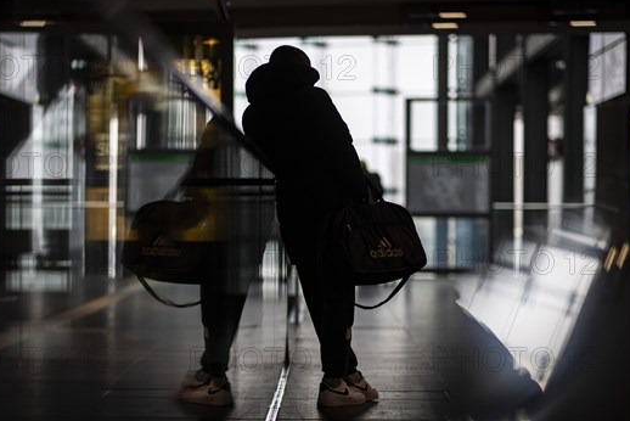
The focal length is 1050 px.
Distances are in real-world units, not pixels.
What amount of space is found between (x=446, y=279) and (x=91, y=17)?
485 inches

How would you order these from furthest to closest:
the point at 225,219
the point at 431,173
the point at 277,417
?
1. the point at 431,173
2. the point at 277,417
3. the point at 225,219

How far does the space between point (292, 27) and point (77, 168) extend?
10.7 m

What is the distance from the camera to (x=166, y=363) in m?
2.33

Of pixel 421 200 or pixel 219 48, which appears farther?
pixel 421 200

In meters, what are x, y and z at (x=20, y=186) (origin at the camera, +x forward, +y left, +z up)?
(1.35, 0.38, 0.03)

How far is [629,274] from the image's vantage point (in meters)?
8.87

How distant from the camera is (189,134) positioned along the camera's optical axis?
245 centimetres

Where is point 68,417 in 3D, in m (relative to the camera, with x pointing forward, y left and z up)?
(1.63, 0.38, -0.32)

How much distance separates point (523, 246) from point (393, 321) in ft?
20.3

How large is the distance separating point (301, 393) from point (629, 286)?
4611mm

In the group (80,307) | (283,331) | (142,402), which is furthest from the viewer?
(283,331)

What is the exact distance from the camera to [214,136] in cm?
290

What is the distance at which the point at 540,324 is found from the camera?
7.62m

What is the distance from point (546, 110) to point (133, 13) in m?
19.0

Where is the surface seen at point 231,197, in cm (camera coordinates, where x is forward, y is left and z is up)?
(325, 26, 4)

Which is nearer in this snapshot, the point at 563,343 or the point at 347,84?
the point at 563,343

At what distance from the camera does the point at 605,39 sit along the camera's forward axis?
1377 cm

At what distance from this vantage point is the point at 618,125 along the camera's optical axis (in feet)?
36.1

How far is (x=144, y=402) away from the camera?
2137 millimetres

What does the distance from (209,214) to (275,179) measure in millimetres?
1881

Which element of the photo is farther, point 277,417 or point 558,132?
point 558,132

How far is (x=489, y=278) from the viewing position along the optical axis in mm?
12123
